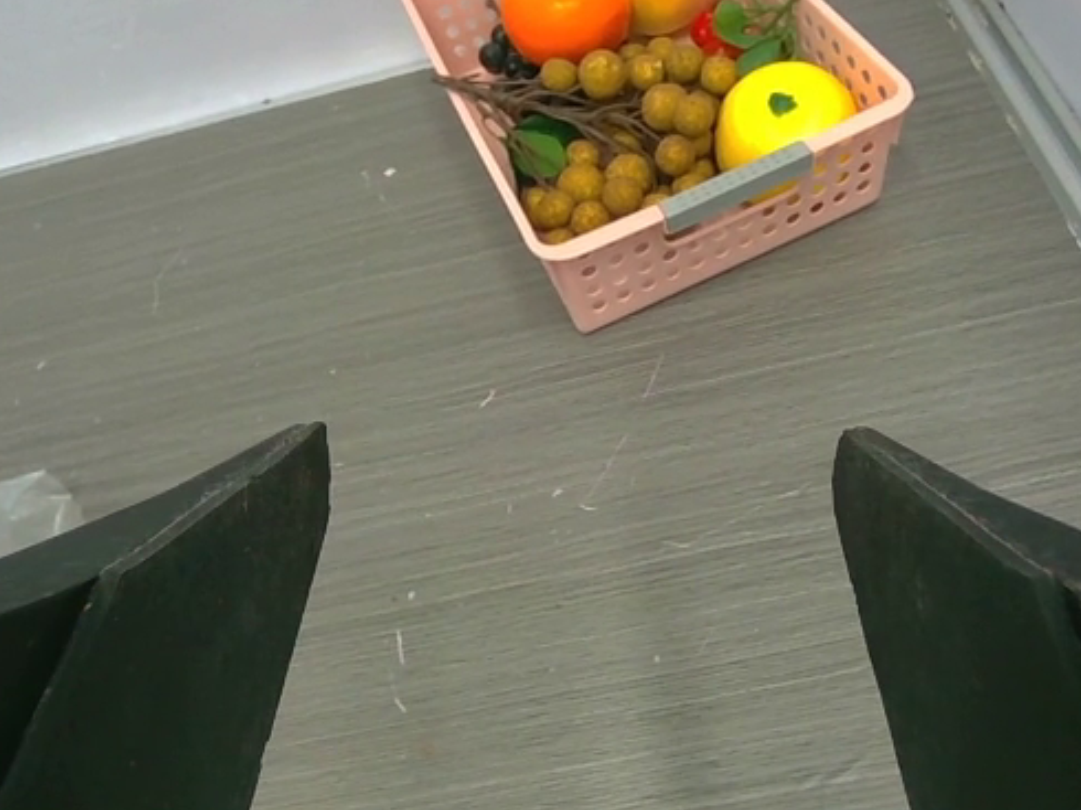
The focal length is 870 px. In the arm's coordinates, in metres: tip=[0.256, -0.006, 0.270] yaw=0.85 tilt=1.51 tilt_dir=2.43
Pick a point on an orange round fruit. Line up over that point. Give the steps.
Orange round fruit: at (565, 5)
Going straight down, the gripper lands at: (715, 753)
Error right in the picture ~ -0.046 m
Error up in the picture ~ 0.391 m
Picture right, in the arm's axes = (cos(yaw), sin(yaw)) = (cos(0.85), sin(0.85)) = (0.660, 0.751)
Picture up, in the arm's axes = (-sin(yaw), cos(yaw)) = (-0.751, 0.660)
Move = error right * picture right + error up * picture up = -0.046 * (0.660, 0.751) + 0.391 * (-0.751, 0.660) = (-0.324, 0.224) m
New position = tip + move = (0.256, -0.006) + (-0.324, 0.224) = (-0.068, 0.218) m
Length of the move = sqrt((-0.324)**2 + 0.224**2) = 0.394 m
Lined up already (within 0.02 m)? 0.394 >= 0.02, so no
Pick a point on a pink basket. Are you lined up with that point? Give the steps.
Pink basket: at (658, 252)
Going straight down, the gripper lands at: (715, 753)
Error right in the picture ~ -0.006 m
Error up in the picture ~ 0.229 m
Picture right, in the arm's axes = (cos(yaw), sin(yaw)) = (cos(0.85), sin(0.85)) = (0.660, 0.751)
Picture up, in the arm's axes = (-sin(yaw), cos(yaw)) = (-0.751, 0.660)
Move = error right * picture right + error up * picture up = -0.006 * (0.660, 0.751) + 0.229 * (-0.751, 0.660) = (-0.176, 0.147) m
New position = tip + move = (0.256, -0.006) + (-0.176, 0.147) = (0.080, 0.141) m
Length of the move = sqrt((-0.176)**2 + 0.147**2) = 0.229 m
Lined up (within 0.02 m)? 0.229 >= 0.02, so no
